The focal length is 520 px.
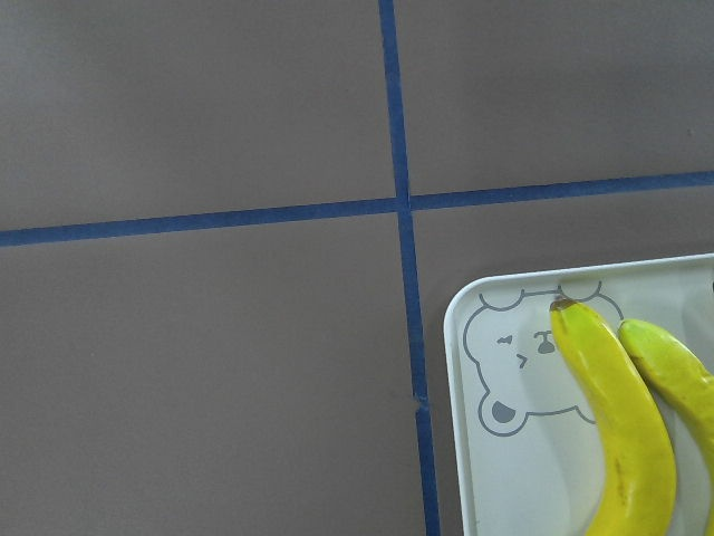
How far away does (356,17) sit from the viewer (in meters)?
0.347

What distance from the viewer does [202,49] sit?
13.43 inches

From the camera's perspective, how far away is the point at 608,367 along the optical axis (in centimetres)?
32.6

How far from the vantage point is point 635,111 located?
360 millimetres

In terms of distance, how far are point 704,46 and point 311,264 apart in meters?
0.315

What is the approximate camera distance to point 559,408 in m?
0.358

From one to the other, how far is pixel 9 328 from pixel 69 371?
47 mm

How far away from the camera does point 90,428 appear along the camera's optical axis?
13.38 inches

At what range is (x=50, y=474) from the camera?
0.339m

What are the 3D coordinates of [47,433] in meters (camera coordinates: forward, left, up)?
(0.338, 0.203, -0.107)

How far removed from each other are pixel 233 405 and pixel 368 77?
0.778 feet

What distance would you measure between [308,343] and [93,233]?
0.158 m

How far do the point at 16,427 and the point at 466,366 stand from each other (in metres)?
0.300

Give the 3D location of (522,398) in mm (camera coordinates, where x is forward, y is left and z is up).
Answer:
(356, -113, -87)

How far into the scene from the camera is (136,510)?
342 mm

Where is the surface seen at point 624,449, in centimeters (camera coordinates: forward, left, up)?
(32.9, -16.9, -11.3)

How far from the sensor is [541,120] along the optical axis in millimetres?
356

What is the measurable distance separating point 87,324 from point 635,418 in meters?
0.357
